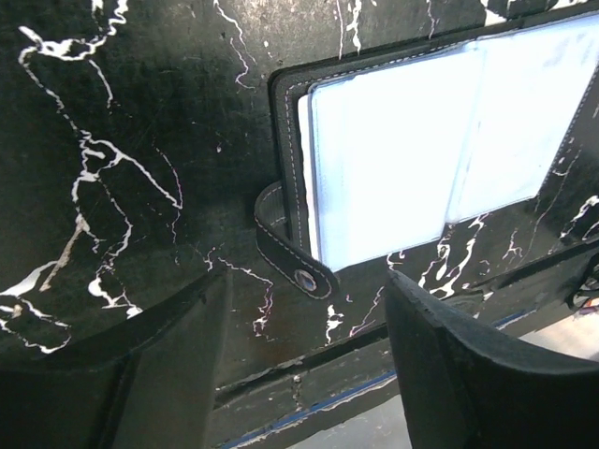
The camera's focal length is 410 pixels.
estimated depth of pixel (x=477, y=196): 8in
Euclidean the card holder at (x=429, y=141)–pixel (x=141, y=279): 5in
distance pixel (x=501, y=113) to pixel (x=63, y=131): 7in
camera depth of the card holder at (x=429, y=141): 7in
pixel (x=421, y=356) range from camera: 4in
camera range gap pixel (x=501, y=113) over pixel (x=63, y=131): 2in
